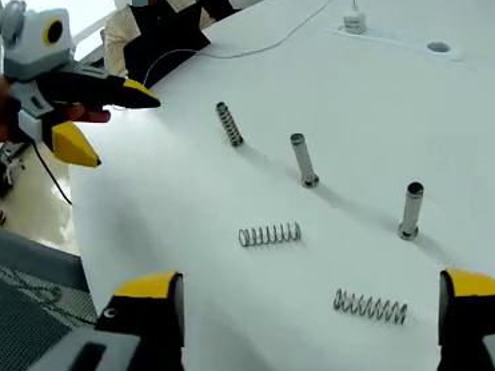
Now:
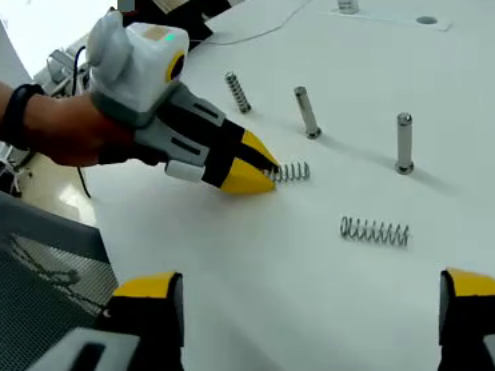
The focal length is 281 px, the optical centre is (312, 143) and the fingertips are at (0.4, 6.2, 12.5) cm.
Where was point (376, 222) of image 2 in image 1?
[373, 297]
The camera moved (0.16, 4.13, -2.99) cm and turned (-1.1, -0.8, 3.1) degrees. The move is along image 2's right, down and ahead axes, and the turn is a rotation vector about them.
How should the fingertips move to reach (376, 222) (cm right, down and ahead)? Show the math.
In image 1: (373, 297)
Lens distortion: too large to triangulate
Depth by eye ~ 20.9 cm
Right of the camera ~ 5.0 cm
Down from the camera ~ 6.1 cm
From the fingertips = (right, down, depth) - fingertips = (5.0, 6.1, 20.9) - (0.4, 6.2, 12.5) = (4.6, -0.1, 8.4) cm
If I closed now, would that point be between the fingertips? no
